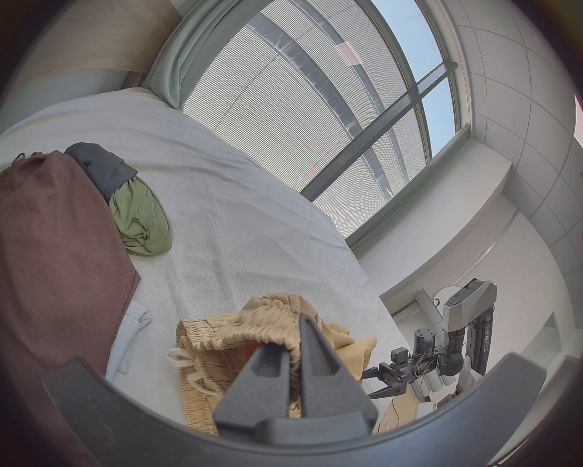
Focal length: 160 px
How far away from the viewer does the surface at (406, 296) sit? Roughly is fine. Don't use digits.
One hundred ninety-six centimetres
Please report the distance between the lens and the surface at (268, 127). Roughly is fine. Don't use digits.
One hundred two centimetres
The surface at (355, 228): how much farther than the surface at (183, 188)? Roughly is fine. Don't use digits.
One hundred seventy-three centimetres
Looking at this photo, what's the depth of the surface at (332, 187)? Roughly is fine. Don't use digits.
One hundred fifty-one centimetres
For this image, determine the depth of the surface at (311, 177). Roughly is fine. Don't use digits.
One hundred forty-eight centimetres
